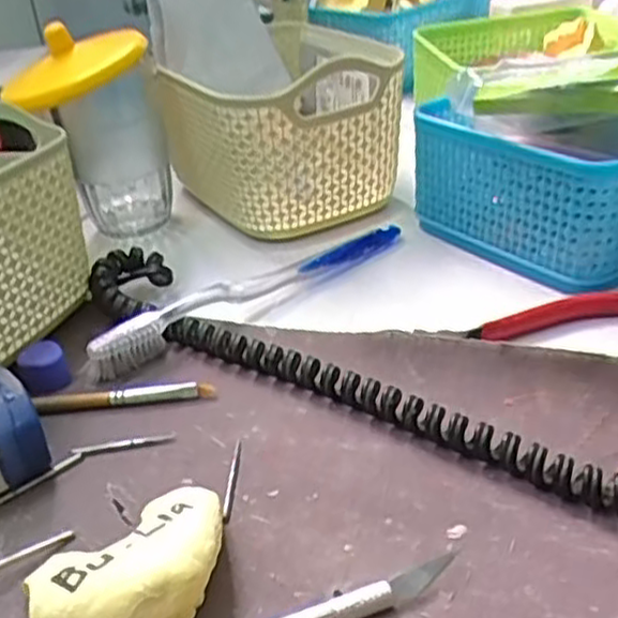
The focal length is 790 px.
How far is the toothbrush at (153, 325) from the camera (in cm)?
39.2
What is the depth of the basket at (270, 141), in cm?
48.5
